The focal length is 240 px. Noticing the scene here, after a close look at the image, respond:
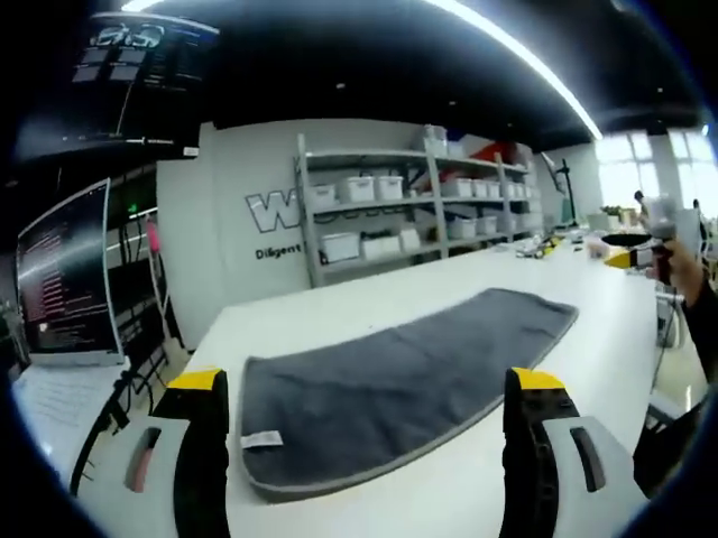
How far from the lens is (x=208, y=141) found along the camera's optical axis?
1951mm

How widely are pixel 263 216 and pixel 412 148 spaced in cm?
224.7

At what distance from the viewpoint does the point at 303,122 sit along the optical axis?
2565 millimetres

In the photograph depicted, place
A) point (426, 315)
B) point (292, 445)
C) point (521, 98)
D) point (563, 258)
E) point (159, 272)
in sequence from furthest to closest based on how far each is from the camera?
point (521, 98)
point (159, 272)
point (563, 258)
point (426, 315)
point (292, 445)

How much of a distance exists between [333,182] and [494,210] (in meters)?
2.96

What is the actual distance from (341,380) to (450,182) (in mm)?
3080

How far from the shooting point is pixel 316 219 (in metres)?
2.72

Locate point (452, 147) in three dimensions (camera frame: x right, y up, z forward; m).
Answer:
(1.199, 1.622, 2.755)

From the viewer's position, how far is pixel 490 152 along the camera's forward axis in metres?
3.86

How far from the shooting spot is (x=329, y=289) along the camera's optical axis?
1047mm

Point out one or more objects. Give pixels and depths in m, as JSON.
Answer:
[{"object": "grey towel", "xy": [394, 386], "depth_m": 0.321}, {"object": "white label", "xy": [260, 439], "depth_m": 0.224}, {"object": "white table", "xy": [370, 313], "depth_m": 0.667}]

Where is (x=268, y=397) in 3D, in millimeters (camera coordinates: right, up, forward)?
(-151, -207, 320)

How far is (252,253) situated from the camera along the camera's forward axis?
2452 mm

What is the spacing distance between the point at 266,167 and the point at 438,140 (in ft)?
7.01

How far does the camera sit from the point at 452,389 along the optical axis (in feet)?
0.93

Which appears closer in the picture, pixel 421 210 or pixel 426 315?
pixel 426 315

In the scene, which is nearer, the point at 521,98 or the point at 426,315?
the point at 426,315

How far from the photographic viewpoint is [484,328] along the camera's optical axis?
0.43 meters
